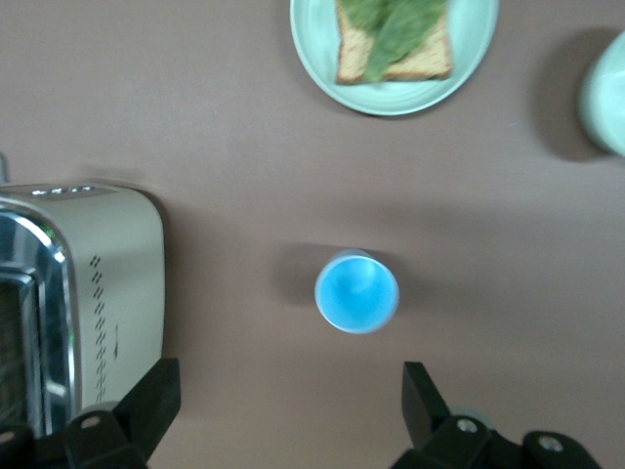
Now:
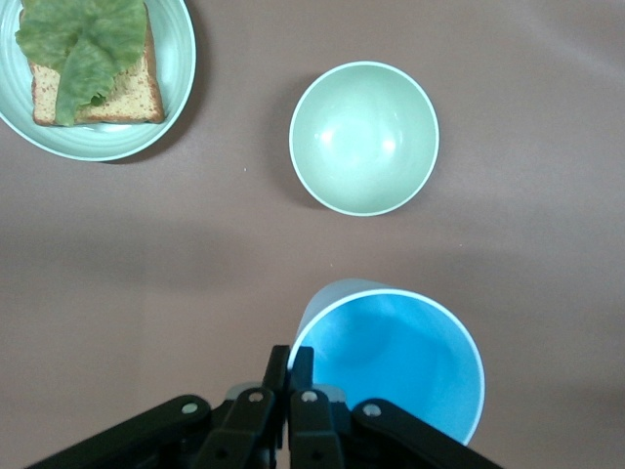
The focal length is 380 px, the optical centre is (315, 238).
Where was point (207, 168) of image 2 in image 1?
[477, 124]
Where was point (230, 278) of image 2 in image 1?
[487, 230]
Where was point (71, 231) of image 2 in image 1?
[345, 184]
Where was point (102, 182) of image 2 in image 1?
[377, 137]
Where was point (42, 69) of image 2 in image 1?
[350, 31]
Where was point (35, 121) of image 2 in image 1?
[337, 79]
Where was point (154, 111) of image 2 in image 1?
[447, 68]
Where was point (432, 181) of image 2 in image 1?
out of view
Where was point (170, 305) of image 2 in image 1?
[427, 255]
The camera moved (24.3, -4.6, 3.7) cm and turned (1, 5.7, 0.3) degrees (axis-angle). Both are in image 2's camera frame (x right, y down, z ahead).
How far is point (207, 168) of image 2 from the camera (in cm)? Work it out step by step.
In image 1: (477, 124)
Lens distortion: small
With the camera's turn undone = (477, 124) rotated by (-1, -5.7, -0.3) degrees = (433, 134)
Disparity in x = 433 - 207 = 226 px
Pixels from centre = 433 - 315 = 118 px
Depth = (focal length * move right - pixels from centre * move ahead) / disparity = (380 * 24.3 - 118 * 3.7) / 226 = (9234 - 436.6) / 226 = 8797.4 / 226 = 38.9 cm
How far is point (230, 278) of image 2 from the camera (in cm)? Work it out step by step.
In image 1: (487, 230)
Lens distortion: small
With the camera's turn undone = (487, 230) rotated by (-1, -5.7, -0.3) degrees = (443, 236)
Disparity in x = 443 - 230 = 213 px
Pixels from centre = 443 - 315 = 128 px
Depth = (focal length * move right - pixels from centre * move ahead) / disparity = (380 * 24.3 - 128 * 3.7) / 213 = (9234 - 473.6) / 213 = 8760.4 / 213 = 41.1 cm
